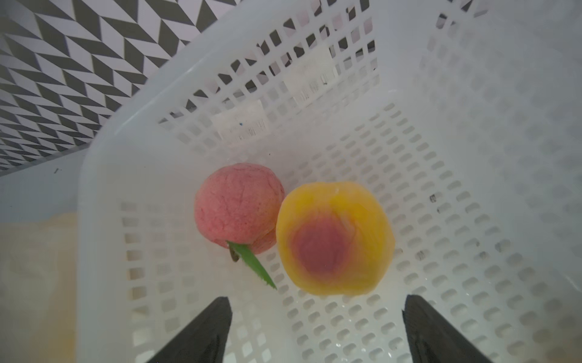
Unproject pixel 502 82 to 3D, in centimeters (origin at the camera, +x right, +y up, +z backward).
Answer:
(12.9, 6.2, -12.9)

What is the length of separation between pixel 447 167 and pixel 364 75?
0.099 meters

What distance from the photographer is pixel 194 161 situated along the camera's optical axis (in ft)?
0.568

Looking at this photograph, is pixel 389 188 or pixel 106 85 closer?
pixel 389 188

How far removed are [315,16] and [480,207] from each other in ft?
0.566

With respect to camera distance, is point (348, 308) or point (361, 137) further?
point (361, 137)

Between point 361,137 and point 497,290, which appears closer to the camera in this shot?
point 497,290

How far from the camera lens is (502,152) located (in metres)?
0.145

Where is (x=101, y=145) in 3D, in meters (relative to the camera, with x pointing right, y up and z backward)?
(-0.130, 0.025, -0.134)

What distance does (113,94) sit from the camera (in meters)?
0.270

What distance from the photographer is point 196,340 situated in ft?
0.227

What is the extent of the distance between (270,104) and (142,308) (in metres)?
0.151

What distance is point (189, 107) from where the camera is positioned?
150 mm

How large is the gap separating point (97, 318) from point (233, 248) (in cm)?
7.4

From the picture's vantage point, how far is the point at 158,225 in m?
0.146

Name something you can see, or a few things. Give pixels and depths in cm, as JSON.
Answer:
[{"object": "white basket", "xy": [456, 157], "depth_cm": 16.5}]

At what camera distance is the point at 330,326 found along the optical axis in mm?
159

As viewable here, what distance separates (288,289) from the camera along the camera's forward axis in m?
0.177
